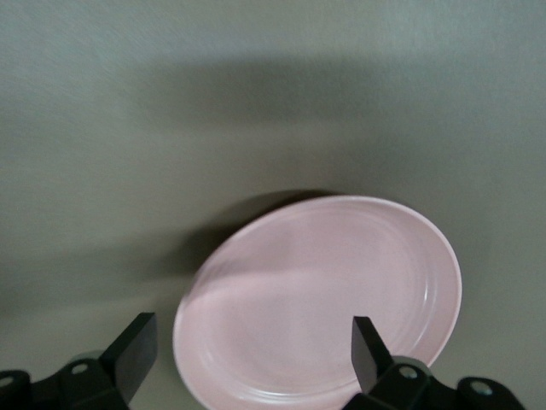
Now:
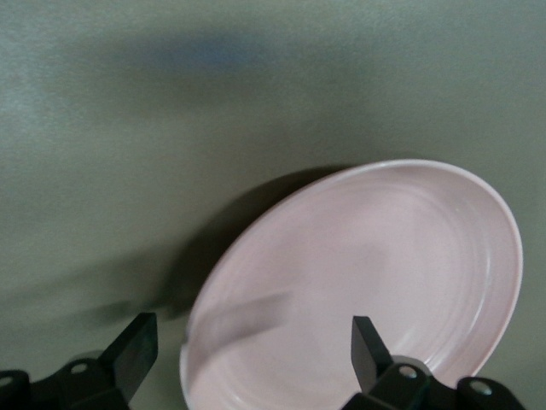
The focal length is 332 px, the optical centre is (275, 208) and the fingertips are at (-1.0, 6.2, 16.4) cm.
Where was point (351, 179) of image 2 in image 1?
[334, 204]
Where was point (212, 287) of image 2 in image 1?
[206, 271]
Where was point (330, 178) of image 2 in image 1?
[317, 199]
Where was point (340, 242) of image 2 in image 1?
[317, 251]
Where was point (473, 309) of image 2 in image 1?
[420, 329]
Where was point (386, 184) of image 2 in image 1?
[362, 213]
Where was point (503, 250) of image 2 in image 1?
[448, 285]
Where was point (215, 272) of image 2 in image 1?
[211, 258]
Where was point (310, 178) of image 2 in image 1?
[301, 196]
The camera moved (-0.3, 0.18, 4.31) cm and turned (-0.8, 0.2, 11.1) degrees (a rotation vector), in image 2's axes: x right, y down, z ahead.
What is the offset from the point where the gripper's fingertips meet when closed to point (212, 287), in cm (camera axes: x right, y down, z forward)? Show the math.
Same point in image 1: (206, 271)
Lens distortion: small
Corrected for the turn = (206, 271) rotated by (0.8, -0.2, -11.1) degrees = (218, 278)
Parallax in y = 278 - 287 = -9 px, too small to triangulate
Estimated depth ~ 15.4 cm
Right of the camera = (x - centre x) * depth / focal length = (212 - 275) * 15.4 / 332 = -2.9 cm
Down from the camera = (y - centre y) * depth / focal length = (287 - 208) * 15.4 / 332 = 3.7 cm
From the fingertips = (right, down, depth) - fingertips = (-2.9, 3.7, 15.4) - (-1.0, 6.2, 16.4) = (-1.9, -2.5, -1.0) cm
Between the fingers? no
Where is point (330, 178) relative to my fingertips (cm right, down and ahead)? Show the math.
Same point in image 1: (317, 199)
Lens distortion: small
Corrected for the turn = (317, 199) rotated by (0.8, -0.2, -11.1) degrees = (313, 187)
Parallax in x = 313 - 330 = -17 px
Pixels from centre = 313 - 275 = 38 px
Depth = (focal length * move right - pixels from centre * move ahead) / parallax = (332 * (-0.3) - 38 * 4.31) / (-17) = (-99.6 - 163.78) / (-17) = -263.38 / (-17) = 15.5 cm
Right of the camera = (x - centre x) * depth / focal length = (330 - 275) * 15.5 / 332 = 2.6 cm
Down from the camera = (y - centre y) * depth / focal length = (178 - 208) * 15.5 / 332 = -1.4 cm
From the fingertips = (right, down, depth) - fingertips = (2.6, -1.4, 15.5) - (-1.0, 6.2, 16.4) = (3.6, -7.6, -0.9) cm
Between the fingers? no
